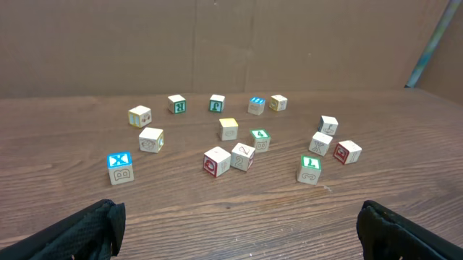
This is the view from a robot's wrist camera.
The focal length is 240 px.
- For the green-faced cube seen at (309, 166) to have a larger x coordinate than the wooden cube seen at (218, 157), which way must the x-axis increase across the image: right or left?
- Right
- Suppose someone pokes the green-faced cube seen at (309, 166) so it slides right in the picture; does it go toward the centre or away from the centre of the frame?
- Away from the centre
